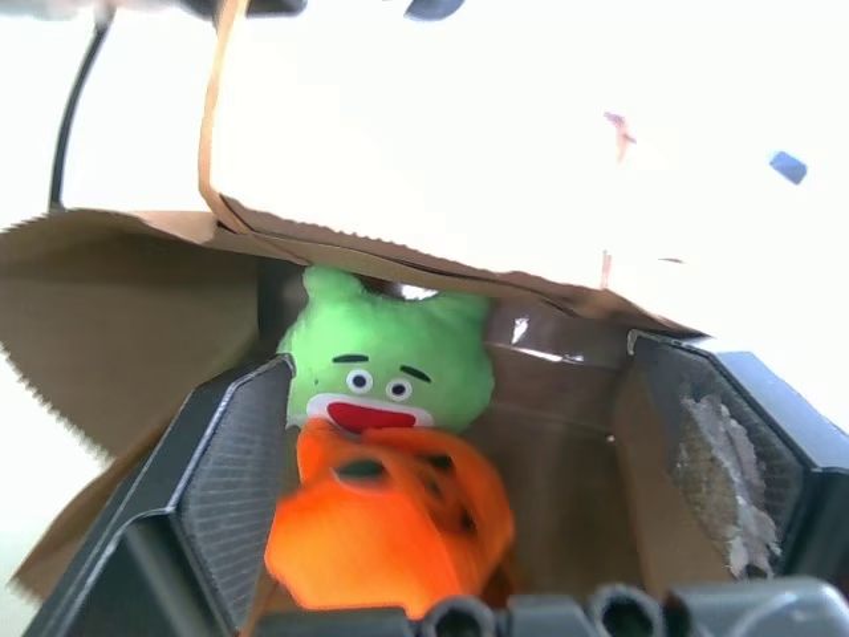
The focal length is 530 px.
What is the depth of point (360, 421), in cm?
20.6
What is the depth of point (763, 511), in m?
0.067
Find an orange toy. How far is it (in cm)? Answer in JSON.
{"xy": [391, 524], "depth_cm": 14.1}
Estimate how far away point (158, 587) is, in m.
0.061
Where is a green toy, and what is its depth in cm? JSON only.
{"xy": [388, 365], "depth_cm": 20.1}
